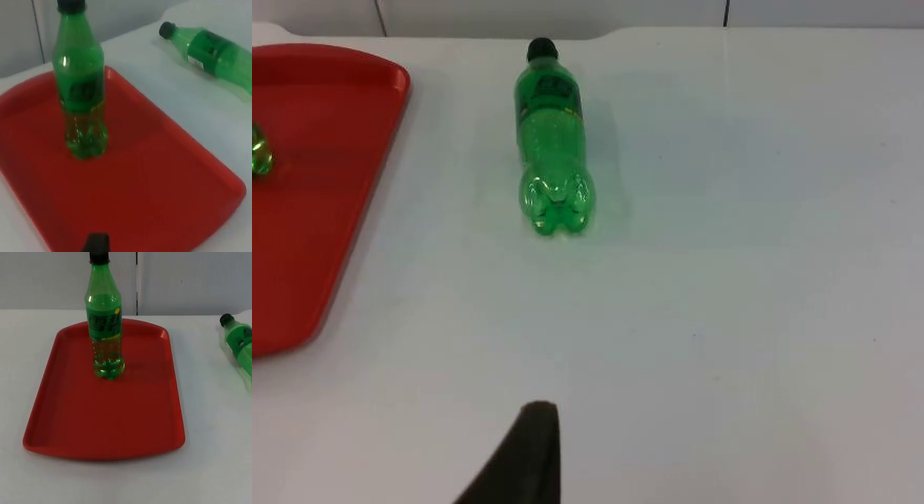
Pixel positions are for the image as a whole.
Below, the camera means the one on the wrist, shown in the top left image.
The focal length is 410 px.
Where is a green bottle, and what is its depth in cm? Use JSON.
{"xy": [80, 80], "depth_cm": 47.1}
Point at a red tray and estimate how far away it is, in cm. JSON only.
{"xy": [173, 201], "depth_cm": 53.1}
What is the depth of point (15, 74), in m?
0.728
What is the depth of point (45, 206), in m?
0.530
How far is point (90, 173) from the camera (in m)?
0.567
